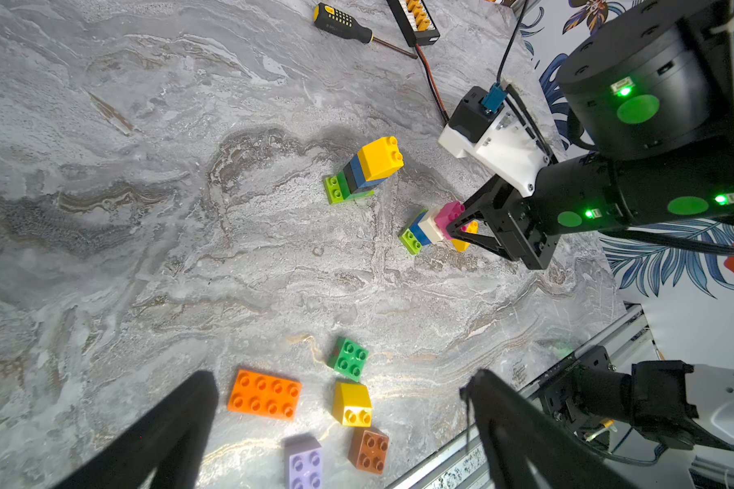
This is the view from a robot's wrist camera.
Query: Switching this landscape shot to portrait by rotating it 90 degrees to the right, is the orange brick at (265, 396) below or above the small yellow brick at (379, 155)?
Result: above
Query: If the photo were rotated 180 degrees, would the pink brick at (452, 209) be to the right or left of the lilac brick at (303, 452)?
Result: left
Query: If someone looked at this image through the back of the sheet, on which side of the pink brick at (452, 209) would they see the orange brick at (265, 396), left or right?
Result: right
